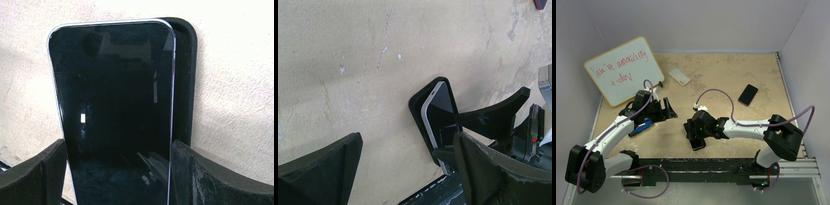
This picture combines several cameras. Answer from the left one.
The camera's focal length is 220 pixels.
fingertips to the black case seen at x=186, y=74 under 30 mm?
nope
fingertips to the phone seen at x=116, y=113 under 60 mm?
yep
